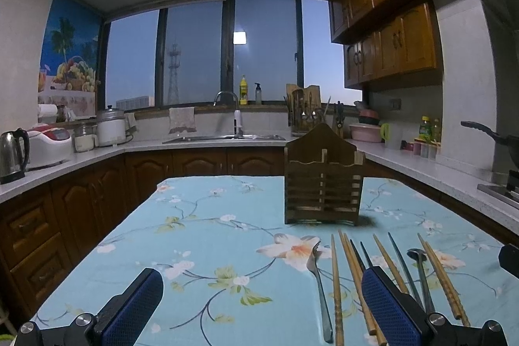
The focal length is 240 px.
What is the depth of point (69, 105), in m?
1.453
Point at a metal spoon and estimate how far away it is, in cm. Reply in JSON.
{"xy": [421, 275], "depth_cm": 26.8}
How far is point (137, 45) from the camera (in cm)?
178.8
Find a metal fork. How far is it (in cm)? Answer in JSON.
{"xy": [320, 286], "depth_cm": 26.9}
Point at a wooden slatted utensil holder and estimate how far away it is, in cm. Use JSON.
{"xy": [324, 185], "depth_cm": 41.8}
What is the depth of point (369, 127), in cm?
164.8
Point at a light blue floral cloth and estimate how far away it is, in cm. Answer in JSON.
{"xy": [202, 255], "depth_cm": 33.5}
